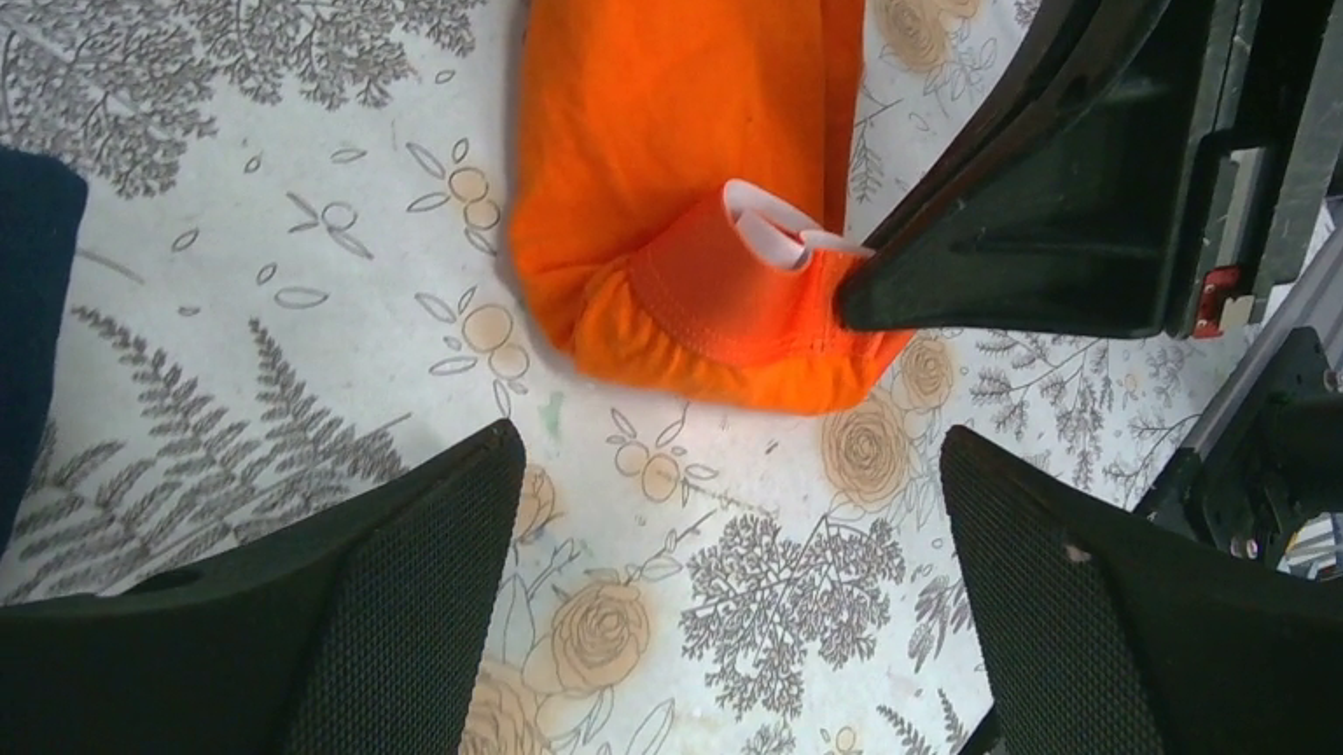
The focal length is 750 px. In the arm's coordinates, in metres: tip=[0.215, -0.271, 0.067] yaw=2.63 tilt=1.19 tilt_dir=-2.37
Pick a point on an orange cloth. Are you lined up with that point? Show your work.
Orange cloth: at (696, 11)
Spot straight below the gripper: (604, 456)
Error right in the picture ≈ 0.005 m
Error up in the picture ≈ 0.114 m
Picture right, in the arm's axes = (cos(yaw), sin(yaw)) = (cos(2.63), sin(2.63)) = (-0.872, 0.490)
Picture up, in the arm's axes = (-sin(yaw), cos(yaw)) = (-0.490, -0.872)
Move = error right · picture right + error up · picture up = 0.005 · (-0.872, 0.490) + 0.114 · (-0.490, -0.872) = (-0.060, -0.097) m
New position = tip + move = (0.215, -0.271) + (-0.060, -0.097) = (0.155, -0.368) m
Length of the move = √((-0.060)² + (-0.097)²) = 0.114 m
Lined up (within 0.02 m)? 0.114 ≥ 0.02, so no
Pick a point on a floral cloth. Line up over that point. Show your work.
Floral cloth: at (259, 60)
Spot straight below the gripper: (604, 456)
Error right in the picture ≈ -0.088 m
Error up in the picture ≈ 0.084 m
Picture right, in the arm's axes = (cos(yaw), sin(yaw)) = (cos(2.63), sin(2.63)) = (-0.872, 0.490)
Picture up, in the arm's axes = (-sin(yaw), cos(yaw)) = (-0.490, -0.872)
Move = error right · picture right + error up · picture up = -0.088 · (-0.872, 0.490) + 0.084 · (-0.490, -0.872) = (0.036, -0.116) m
New position = tip + move = (0.215, -0.271) + (0.036, -0.116) = (0.251, -0.387) m
Length of the move = √(0.036² + (-0.116)²) = 0.121 m
Lined up before the move (within 0.02 m)? 0.121 ≥ 0.02, so no
